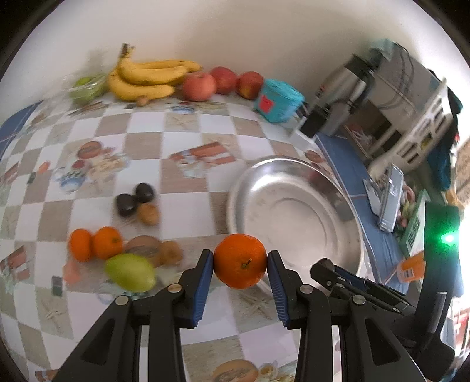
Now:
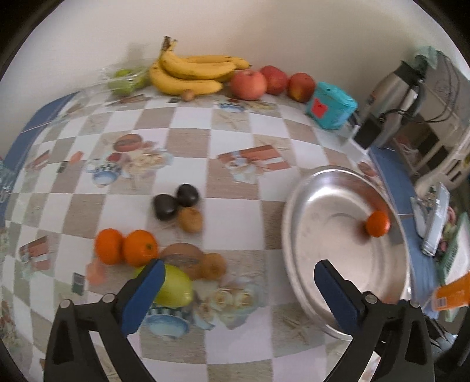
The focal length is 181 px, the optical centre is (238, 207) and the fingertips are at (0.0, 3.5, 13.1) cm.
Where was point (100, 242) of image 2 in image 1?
[72, 243]
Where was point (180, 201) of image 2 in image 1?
[139, 198]
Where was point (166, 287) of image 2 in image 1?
[132, 273]
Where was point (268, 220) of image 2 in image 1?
[217, 209]
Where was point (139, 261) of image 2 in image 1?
[108, 253]
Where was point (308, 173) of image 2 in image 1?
[252, 164]
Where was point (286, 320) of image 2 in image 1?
[244, 297]
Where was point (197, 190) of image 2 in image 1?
[152, 188]
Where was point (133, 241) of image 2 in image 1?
[101, 236]
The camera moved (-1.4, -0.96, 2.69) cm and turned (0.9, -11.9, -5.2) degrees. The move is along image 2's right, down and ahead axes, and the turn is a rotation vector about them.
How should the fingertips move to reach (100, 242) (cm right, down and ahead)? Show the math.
Match in image 1: (72, 243)
Lens distortion: too large to triangulate
Estimated depth ≈ 13.2 cm
Right of the camera ≈ -13.0 cm
Down from the camera ≈ 3.4 cm
Offset = (right, down, depth) − fingertips = (-13.0, 3.4, 13.2) − (0.0, 3.5, 13.1) = (-13.0, -0.1, 0.1) cm
Between the fingers? no
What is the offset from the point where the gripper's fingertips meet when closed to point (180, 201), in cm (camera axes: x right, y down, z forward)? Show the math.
Match in image 1: (139, 198)
Lens distortion: too large to triangulate
Estimated depth ≈ 18.5 cm
Right of the camera ≈ -6.1 cm
Down from the camera ≈ -0.6 cm
Offset = (right, down, depth) − fingertips = (-6.1, -0.6, 18.5) − (0.0, 3.5, 13.1) = (-6.1, -4.1, 5.4) cm
Between the fingers? no
